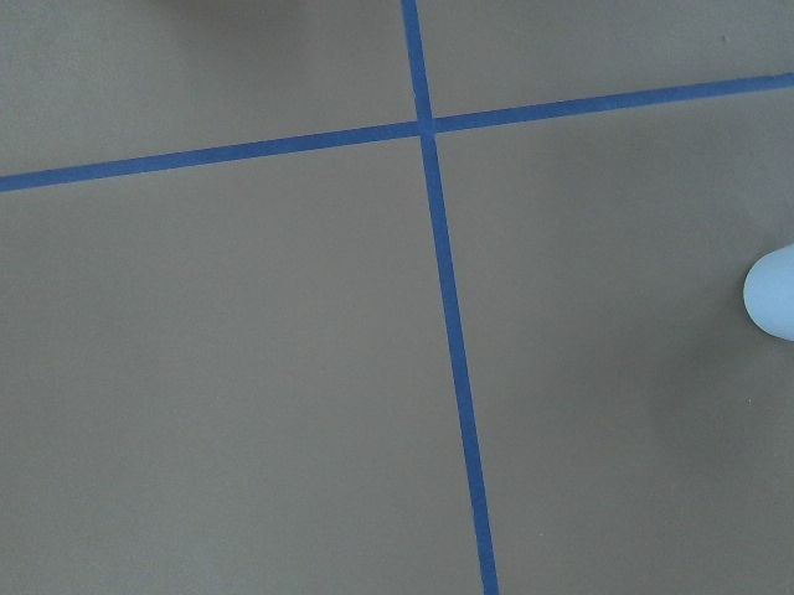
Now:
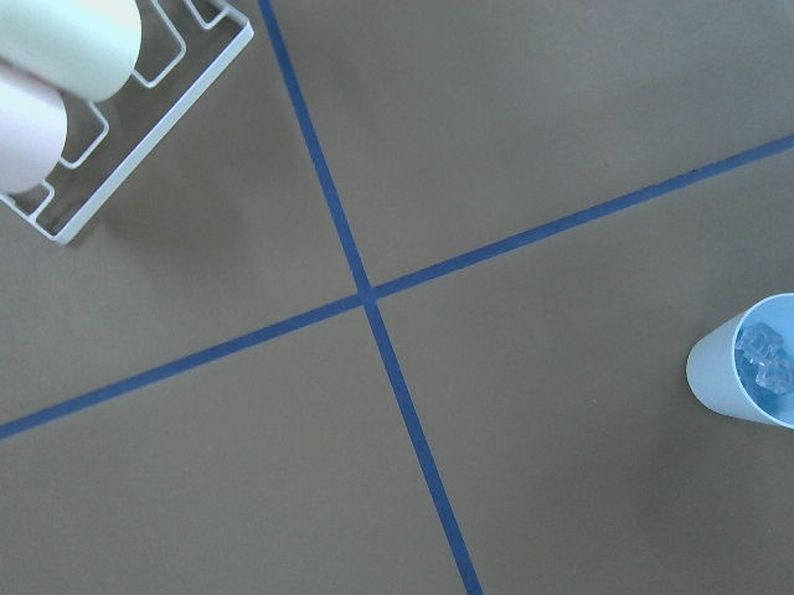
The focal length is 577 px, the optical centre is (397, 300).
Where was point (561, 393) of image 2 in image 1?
[609, 276]
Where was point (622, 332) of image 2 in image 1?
[689, 227]
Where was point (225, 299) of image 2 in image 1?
[268, 94]
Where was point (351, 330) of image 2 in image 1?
[401, 159]
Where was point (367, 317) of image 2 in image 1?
[422, 150]
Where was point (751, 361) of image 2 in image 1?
out of view
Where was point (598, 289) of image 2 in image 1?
[677, 176]
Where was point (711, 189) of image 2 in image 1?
out of view
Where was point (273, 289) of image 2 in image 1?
[324, 95]
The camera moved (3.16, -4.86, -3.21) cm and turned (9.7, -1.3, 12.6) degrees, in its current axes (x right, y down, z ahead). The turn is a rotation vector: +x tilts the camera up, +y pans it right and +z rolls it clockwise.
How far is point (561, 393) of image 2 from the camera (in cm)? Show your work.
Match in image 1: (609, 276)
Lens distortion: small
Without the rotation = (609, 276) rotated by (-9.7, 1.3, -12.6) degrees = (624, 326)
Parallax in y = 326 − 393 = -67 px
Pixels from centre = 326 − 300 = 26 px
Depth = (focal length × move down − pixels from centre × move ahead) ÷ parallax = (577 × (-4.86) − 26 × (-3.21)) ÷ (-67) = (-2804.22 − (-83.46)) ÷ (-67) = -2720.76 ÷ (-67) = 40.6 cm
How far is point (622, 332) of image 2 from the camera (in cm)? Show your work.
Match in image 1: (689, 227)
Lens distortion: small
Without the rotation = (689, 227) rotated by (-9.7, 1.3, -12.6) degrees = (688, 261)
Parallax in y = 261 − 332 = -71 px
Pixels from centre = 261 − 300 = -39 px
Depth = (focal length × move down − pixels from centre × move ahead) ÷ parallax = (577 × (-4.86) − (-39) × (-3.21)) ÷ (-71) = (-2804.22 − 125.19) ÷ (-71) = -2929.41 ÷ (-71) = 41.3 cm
